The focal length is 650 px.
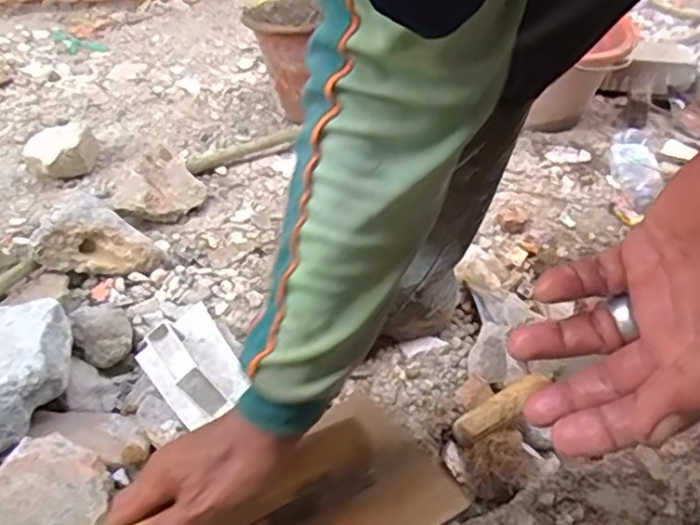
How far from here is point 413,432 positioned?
652mm

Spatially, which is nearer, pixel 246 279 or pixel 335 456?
pixel 335 456

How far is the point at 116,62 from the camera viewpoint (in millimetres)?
1534

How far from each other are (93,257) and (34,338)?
203mm

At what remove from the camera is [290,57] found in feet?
3.81

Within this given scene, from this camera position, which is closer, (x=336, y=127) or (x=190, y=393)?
(x=336, y=127)

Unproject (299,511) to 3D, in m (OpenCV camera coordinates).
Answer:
(-0.038, 0.186, 0.491)

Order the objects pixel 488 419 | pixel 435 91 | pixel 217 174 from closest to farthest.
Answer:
1. pixel 435 91
2. pixel 488 419
3. pixel 217 174

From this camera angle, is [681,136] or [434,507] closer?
[434,507]

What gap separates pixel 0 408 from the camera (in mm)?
694

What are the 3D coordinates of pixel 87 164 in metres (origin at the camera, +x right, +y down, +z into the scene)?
(-0.459, -0.173, 1.132)

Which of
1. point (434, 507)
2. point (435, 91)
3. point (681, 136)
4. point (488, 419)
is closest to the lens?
point (435, 91)

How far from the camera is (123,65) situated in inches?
59.65

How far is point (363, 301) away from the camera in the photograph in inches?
16.54

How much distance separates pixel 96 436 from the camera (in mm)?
762

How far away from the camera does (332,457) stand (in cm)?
50.2

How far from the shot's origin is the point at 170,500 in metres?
0.45

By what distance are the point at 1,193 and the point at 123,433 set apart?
566 millimetres

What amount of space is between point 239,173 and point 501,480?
71.4cm

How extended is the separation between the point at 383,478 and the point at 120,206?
0.68m

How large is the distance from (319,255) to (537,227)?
0.73 m

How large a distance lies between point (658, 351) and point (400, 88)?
0.19m

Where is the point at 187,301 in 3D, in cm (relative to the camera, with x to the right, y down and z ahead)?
(-23.1, 5.5, 92.5)
